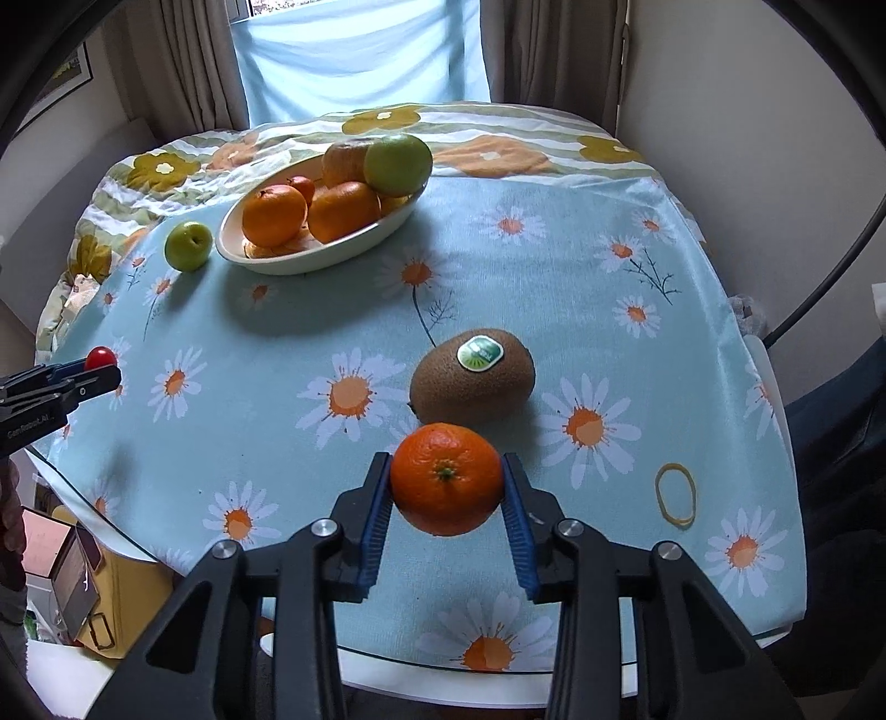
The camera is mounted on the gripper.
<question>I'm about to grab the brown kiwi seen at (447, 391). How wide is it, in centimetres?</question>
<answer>Approx. 4.4 centimetres</answer>
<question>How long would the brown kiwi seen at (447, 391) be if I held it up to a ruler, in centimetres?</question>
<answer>Approx. 6.3 centimetres</answer>
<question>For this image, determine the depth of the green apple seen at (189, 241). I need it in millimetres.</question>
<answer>Approx. 239 millimetres</answer>
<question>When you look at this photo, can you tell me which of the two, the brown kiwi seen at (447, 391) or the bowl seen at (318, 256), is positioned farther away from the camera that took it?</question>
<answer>The bowl</answer>
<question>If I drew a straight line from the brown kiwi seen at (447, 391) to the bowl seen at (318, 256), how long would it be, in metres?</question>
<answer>Approx. 0.138 metres</answer>
